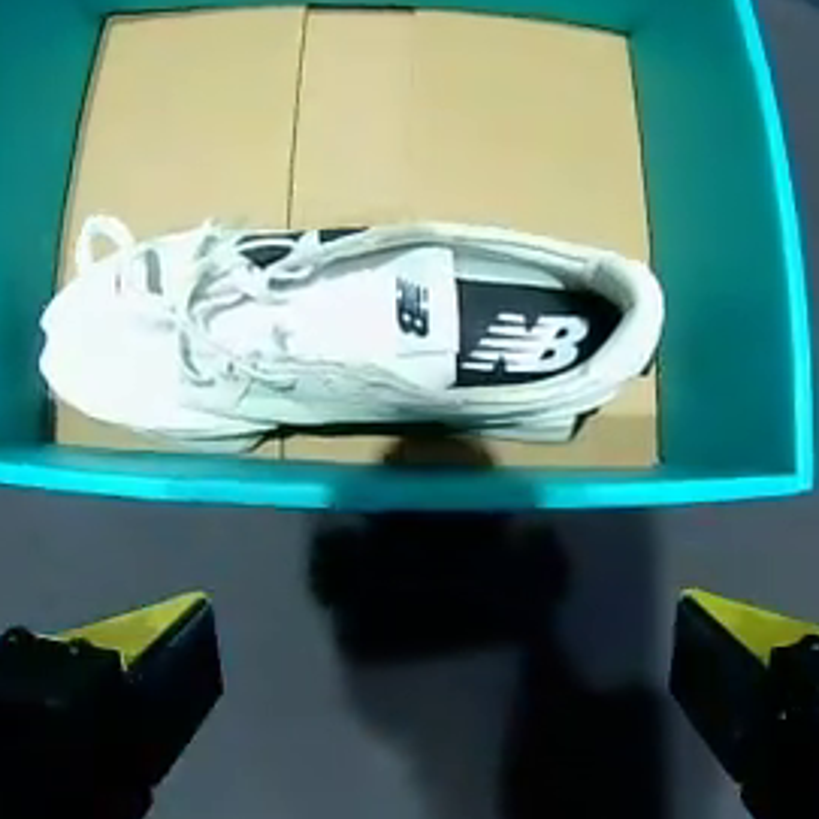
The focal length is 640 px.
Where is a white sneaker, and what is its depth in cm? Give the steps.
Pixel: (213, 336)
Endpoints: (350, 426), (353, 230)
Span in pixels = √((353 − 350)² + (426 − 230)²) = 196 px
True span ≈ 7.8 cm
Depth = focal length × true span / span in pixels = 640 × 7.8 / 196 = 25.5 cm
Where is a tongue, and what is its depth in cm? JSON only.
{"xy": [382, 312], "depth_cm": 24.0}
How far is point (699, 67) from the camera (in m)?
0.289
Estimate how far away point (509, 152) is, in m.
0.362
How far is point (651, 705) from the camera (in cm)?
34.4
